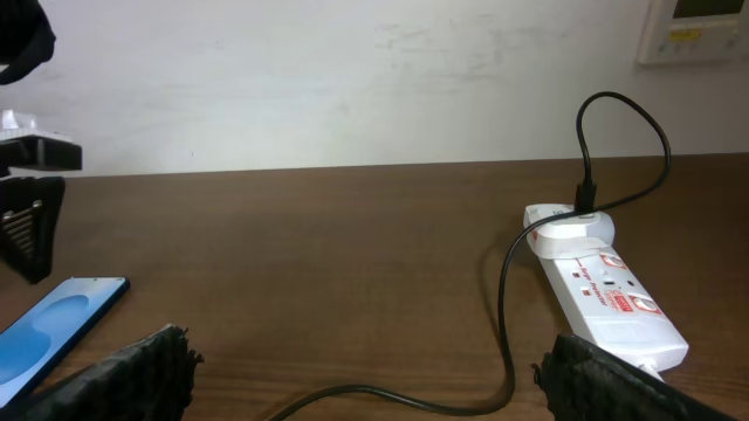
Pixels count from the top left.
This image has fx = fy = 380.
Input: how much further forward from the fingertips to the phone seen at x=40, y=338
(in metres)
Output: 0.17 metres
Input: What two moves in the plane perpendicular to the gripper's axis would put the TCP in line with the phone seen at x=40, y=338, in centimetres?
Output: left by 29 centimetres, down by 16 centimetres
